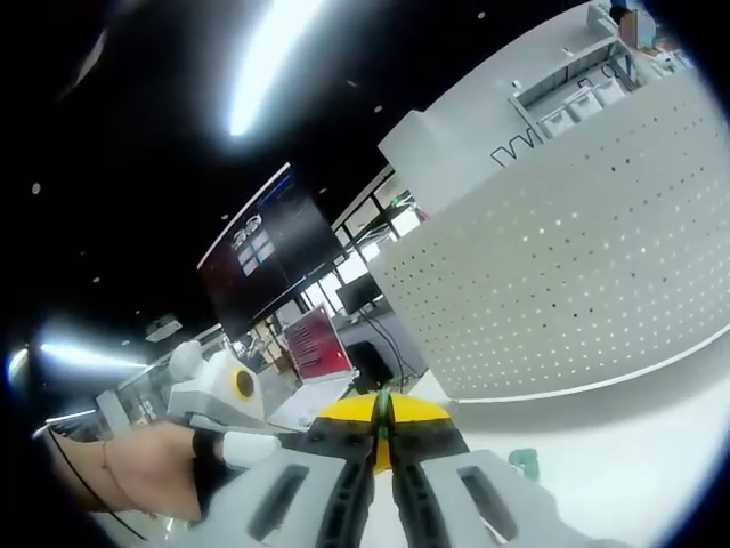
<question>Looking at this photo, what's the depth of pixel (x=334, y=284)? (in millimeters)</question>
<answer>6009 millimeters</answer>
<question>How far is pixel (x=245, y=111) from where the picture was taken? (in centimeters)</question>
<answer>121.4 centimeters</answer>
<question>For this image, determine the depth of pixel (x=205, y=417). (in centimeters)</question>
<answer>10.8 centimeters</answer>
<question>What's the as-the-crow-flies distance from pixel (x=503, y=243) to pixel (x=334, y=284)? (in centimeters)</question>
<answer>586.5 centimeters</answer>
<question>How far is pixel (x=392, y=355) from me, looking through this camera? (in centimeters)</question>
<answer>264.2 centimeters</answer>
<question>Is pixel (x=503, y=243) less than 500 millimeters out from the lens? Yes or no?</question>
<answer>Yes</answer>
